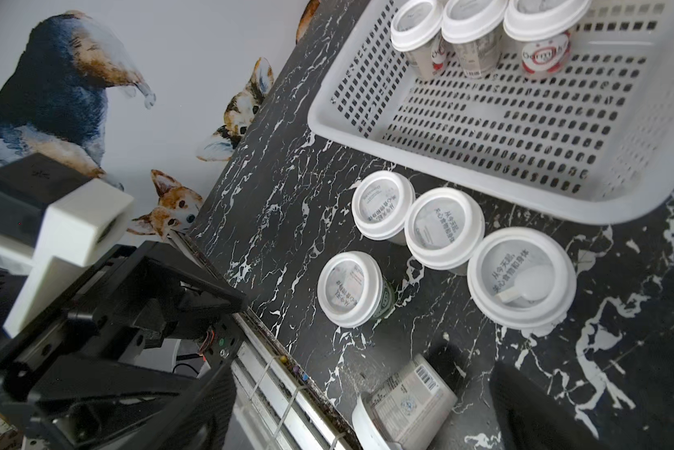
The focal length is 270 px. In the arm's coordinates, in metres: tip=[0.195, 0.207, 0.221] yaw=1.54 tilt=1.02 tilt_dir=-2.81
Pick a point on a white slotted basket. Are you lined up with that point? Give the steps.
White slotted basket: pixel (580, 144)
Where the gripper would land, going straight down: (476, 372)
Offset right in the picture ~ 0.134 m
Offset up in the picture ~ 0.192 m
Picture right, in the arm's axes = (cos(yaw), sin(yaw)) = (cos(1.54), sin(1.54)) = (0.031, 1.000)
Picture up, in the arm's axes = (-sin(yaw), cos(yaw)) = (-1.000, 0.031)
Move = offset right * picture right + offset up * picture up = 0.134 * (0.031, 1.000) + 0.192 * (-1.000, 0.031) = (-0.188, 0.140) m
New position = tip + move = (0.195, 0.207) + (-0.188, 0.140) = (0.007, 0.347) m
Distance to move = sqrt((-0.188)**2 + 0.140**2) = 0.234 m
Lined up (within 0.02 m)? 0.234 >= 0.02, so no
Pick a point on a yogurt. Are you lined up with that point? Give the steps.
Yogurt: pixel (444, 222)
Where the gripper would land, going straight down: (476, 372)
Offset right in the picture ~ 0.006 m (measured in the arm's xy plane; from this camera angle, the point appears left of the landing spot)
Offset up in the picture ~ 0.112 m
Picture right, in the arm's axes = (cos(yaw), sin(yaw)) = (cos(1.54), sin(1.54)) = (0.031, 1.000)
Picture up, in the arm's axes = (-sin(yaw), cos(yaw)) = (-1.000, 0.031)
Move = offset right * picture right + offset up * picture up = 0.006 * (0.031, 1.000) + 0.112 * (-1.000, 0.031) = (-0.112, 0.009) m
New position = tip + move = (0.195, 0.207) + (-0.112, 0.009) = (0.083, 0.216) m
Distance to move = sqrt((-0.112)**2 + 0.009**2) = 0.112 m
Lined up (within 0.02 m)? 0.112 >= 0.02, so no
